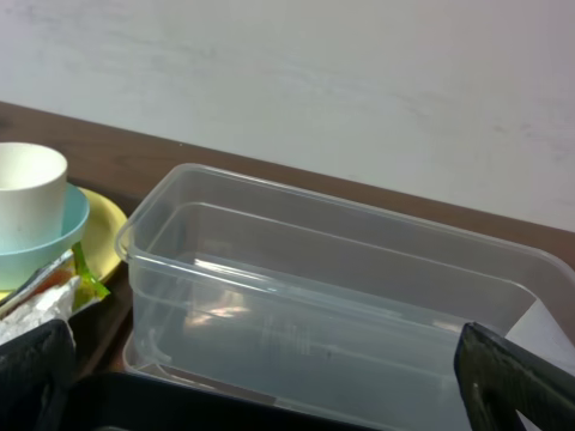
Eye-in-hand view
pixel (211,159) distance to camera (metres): 0.567
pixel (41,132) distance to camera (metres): 0.525
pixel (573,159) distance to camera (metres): 0.568
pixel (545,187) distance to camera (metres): 0.591
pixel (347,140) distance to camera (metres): 0.578
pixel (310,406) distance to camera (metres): 0.259
